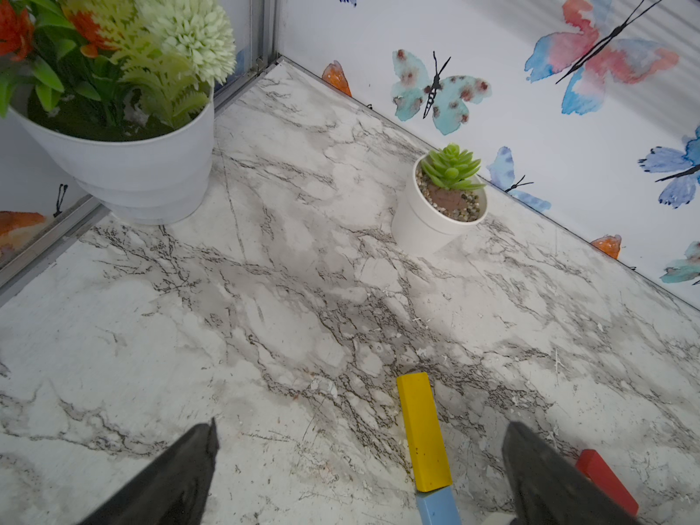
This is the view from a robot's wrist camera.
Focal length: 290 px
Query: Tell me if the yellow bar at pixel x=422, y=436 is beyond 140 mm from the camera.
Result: Yes.
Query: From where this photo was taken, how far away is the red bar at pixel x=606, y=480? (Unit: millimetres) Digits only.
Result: 296
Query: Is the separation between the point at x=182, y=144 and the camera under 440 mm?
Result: Yes.
